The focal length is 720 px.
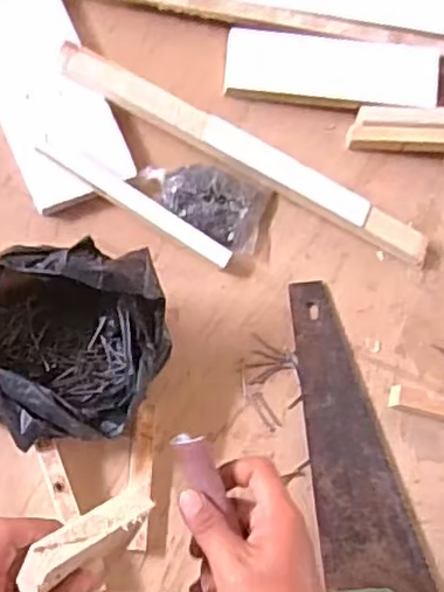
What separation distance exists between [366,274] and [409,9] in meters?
0.272

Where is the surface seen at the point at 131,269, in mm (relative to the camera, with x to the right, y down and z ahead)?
(-75, -21, 596)

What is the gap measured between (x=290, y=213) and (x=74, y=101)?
23.7 cm

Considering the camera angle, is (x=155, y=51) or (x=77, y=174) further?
(x=155, y=51)

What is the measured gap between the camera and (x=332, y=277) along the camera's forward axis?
0.747 m

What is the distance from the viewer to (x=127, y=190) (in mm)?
685

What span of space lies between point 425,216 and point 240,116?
21.5cm

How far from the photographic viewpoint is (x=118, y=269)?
1.943ft

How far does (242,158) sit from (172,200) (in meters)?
0.085

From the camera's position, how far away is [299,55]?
77.7 cm

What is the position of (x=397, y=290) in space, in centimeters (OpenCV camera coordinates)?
(17.4, -0.2, 75.8)

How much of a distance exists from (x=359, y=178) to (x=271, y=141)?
0.317 ft

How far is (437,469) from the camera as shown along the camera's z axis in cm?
71.1

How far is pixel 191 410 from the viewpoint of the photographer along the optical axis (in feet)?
2.218

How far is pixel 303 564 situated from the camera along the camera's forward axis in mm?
446

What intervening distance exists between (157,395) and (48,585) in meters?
0.277

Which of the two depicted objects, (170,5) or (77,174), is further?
(170,5)

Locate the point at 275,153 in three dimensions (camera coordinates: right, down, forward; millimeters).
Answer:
(48, -134, 734)

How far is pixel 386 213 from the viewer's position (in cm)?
76.6

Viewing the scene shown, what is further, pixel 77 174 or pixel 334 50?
pixel 334 50

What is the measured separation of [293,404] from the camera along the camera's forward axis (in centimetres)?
69.0
